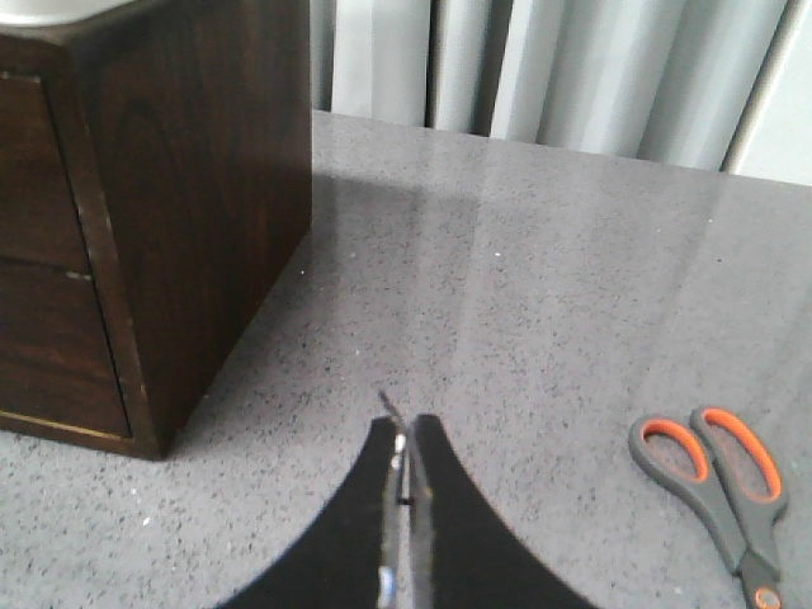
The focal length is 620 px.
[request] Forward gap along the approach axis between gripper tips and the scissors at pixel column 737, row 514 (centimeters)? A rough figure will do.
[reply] Around 16 centimeters forward.
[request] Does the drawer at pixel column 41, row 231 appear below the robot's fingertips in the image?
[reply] No.
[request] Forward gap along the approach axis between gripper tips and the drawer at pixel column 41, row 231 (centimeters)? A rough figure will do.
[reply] Around 14 centimeters forward.
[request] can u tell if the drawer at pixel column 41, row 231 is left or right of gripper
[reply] Left, I think.
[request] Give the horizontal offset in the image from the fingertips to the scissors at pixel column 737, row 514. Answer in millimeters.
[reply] About 168 millimeters to the right, I think.
